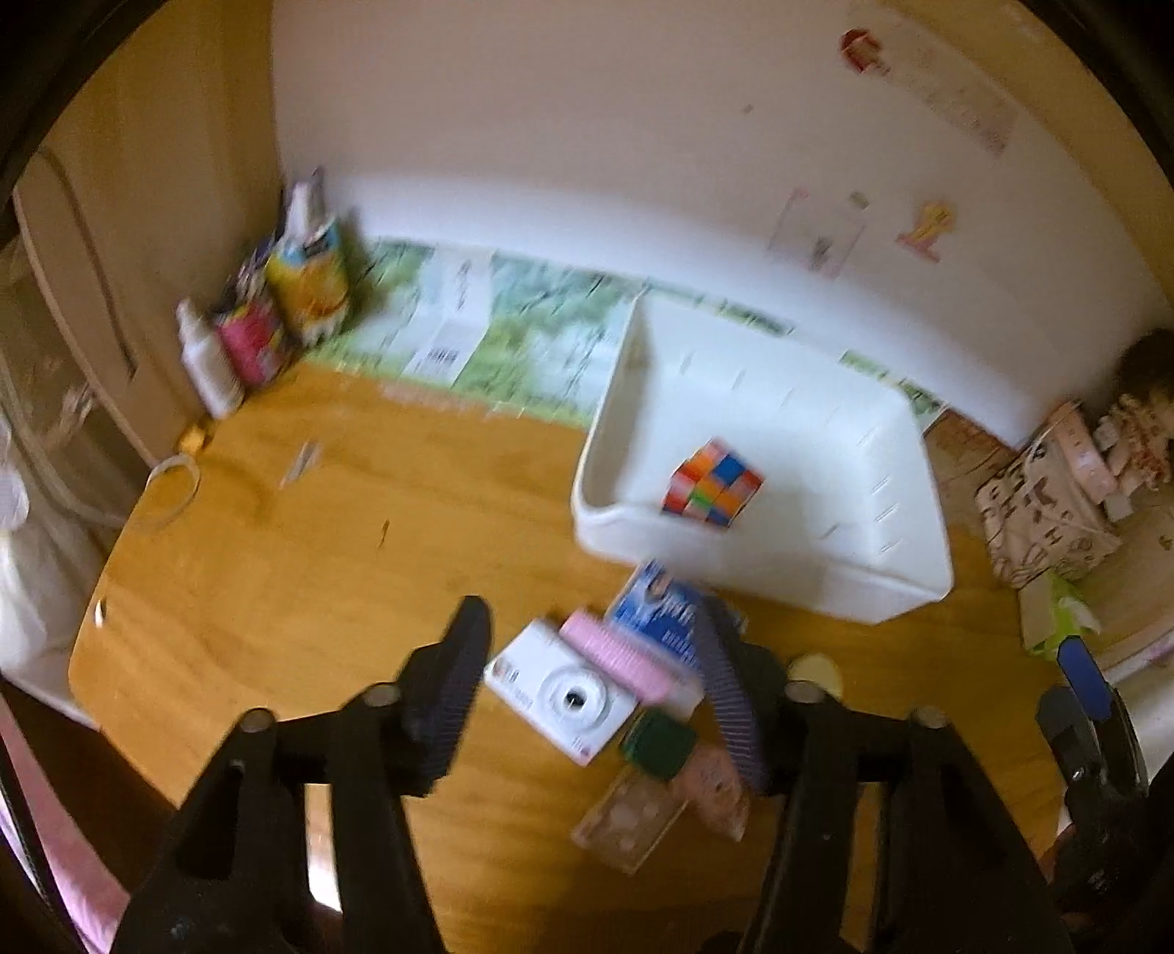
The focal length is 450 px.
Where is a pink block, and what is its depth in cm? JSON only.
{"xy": [617, 654], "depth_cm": 27.7}
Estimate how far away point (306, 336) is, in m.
0.406
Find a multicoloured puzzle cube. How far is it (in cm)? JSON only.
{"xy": [710, 485], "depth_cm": 32.2}
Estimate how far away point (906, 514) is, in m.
0.351
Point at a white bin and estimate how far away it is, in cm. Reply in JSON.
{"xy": [764, 573], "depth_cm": 29.7}
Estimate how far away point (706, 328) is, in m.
0.410
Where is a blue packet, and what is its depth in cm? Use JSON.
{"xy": [661, 610], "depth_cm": 28.8}
